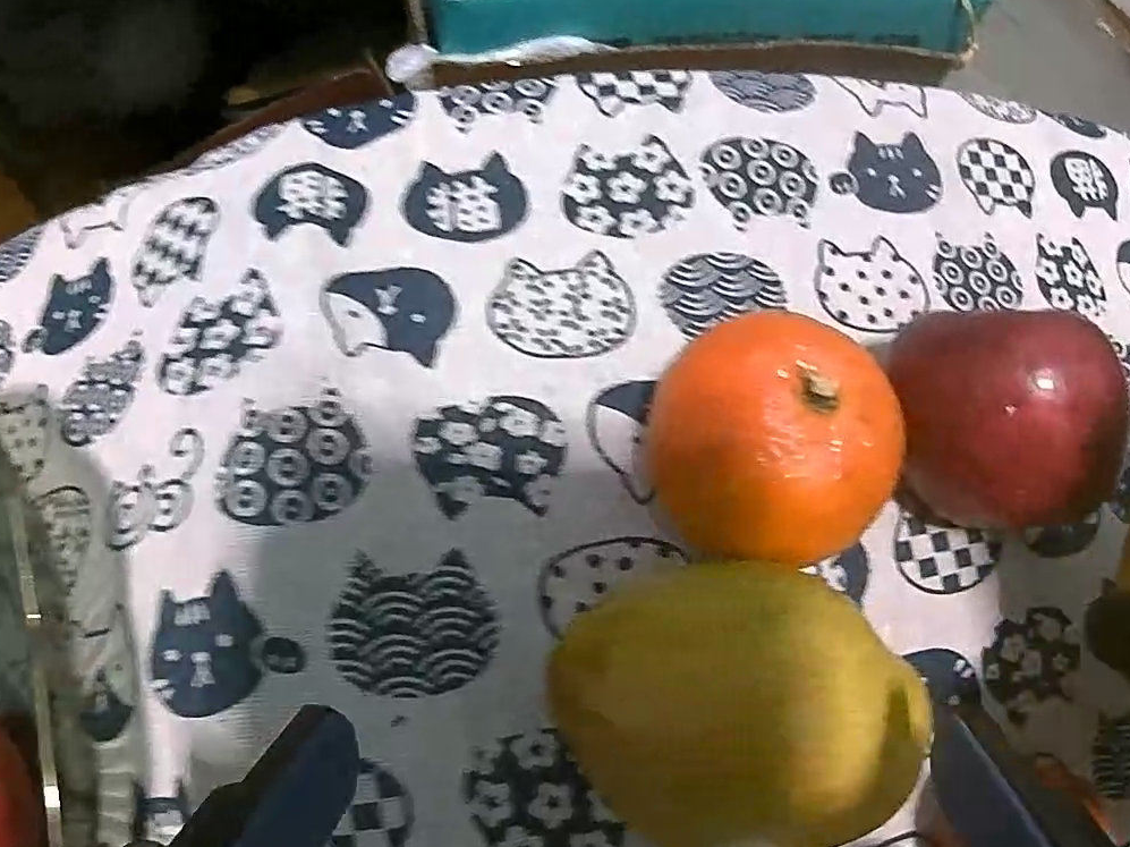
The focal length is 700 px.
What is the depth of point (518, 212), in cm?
20.0
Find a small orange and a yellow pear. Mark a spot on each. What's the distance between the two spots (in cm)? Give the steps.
Small orange: at (773, 432), depth ~ 14.1 cm
Yellow pear: at (736, 708), depth ~ 11.5 cm
Difference in the image plane ~ 5.1 cm
Depth difference = 14.1 - 11.5 = 2.6 cm
Distance = sqrt(difference in the image plane**2 + depth difference**2) = sqrt(5.1**2 + 2.6**2) = 5.7 cm
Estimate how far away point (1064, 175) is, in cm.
23.4
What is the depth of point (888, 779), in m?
0.12
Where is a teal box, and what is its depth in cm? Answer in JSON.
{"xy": [617, 11], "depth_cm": 29.4}
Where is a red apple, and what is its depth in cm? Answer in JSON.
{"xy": [1013, 401], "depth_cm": 14.6}
